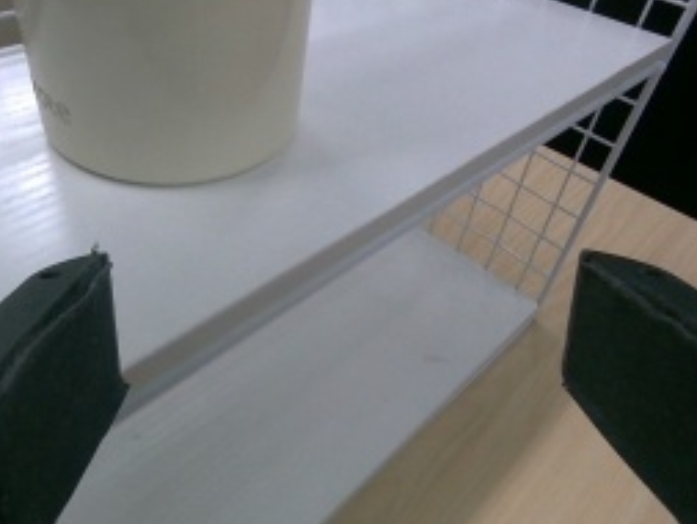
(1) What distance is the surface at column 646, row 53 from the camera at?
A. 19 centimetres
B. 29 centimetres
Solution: B
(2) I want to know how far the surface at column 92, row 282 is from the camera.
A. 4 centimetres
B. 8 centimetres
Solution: B
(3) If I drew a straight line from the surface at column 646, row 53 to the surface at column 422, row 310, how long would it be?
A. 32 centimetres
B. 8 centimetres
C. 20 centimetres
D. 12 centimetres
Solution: C
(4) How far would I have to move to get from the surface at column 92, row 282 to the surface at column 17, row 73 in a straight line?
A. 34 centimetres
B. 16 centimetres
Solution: B
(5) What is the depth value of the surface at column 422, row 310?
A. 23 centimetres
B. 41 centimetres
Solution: B
